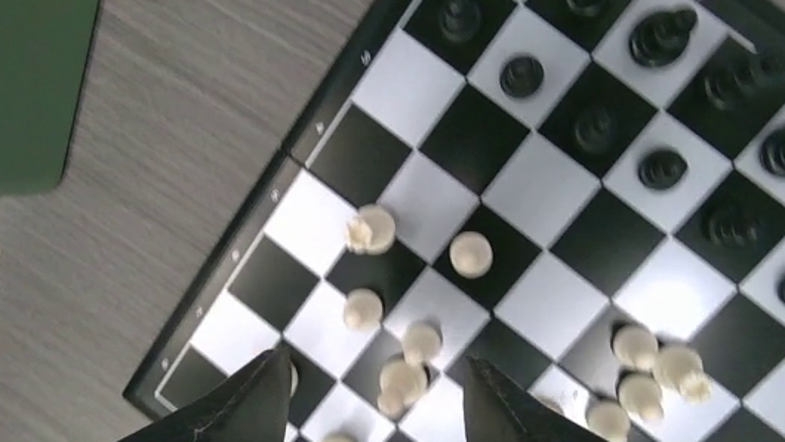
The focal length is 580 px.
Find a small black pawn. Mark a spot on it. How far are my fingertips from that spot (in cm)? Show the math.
Where the fingertips would meet: pixel (373, 370), depth ≈ 14.9 cm
Small black pawn: pixel (659, 37), depth ≈ 19.3 cm
Ahead = object depth − fingertip depth = 19.3 − 14.9 = 4.4 cm
Right of the fingertips ≈ 9.5 cm
Down from the fingertips ≈ -10.6 cm
Distance = √(ahead² + right² + down²) = √(4.4² + 9.5² + (-10.6)²) = 14.9 cm
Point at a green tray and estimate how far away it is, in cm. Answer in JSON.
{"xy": [2, 15], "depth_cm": 20.7}
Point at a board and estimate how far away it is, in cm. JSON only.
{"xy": [413, 129], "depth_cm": 22.1}
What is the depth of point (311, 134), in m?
0.229
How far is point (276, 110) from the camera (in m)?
0.246
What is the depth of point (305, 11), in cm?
23.6
